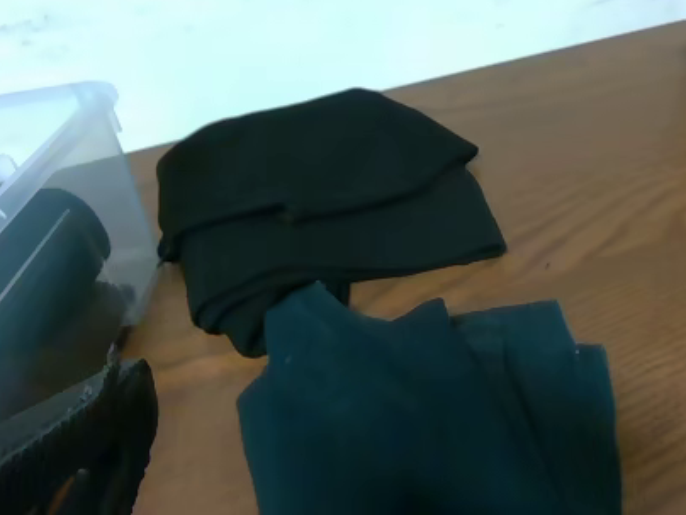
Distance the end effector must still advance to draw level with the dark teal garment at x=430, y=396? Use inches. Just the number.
4.5
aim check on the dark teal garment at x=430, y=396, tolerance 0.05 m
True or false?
false
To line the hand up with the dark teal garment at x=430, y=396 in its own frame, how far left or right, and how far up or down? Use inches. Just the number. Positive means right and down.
0.1, 4.2
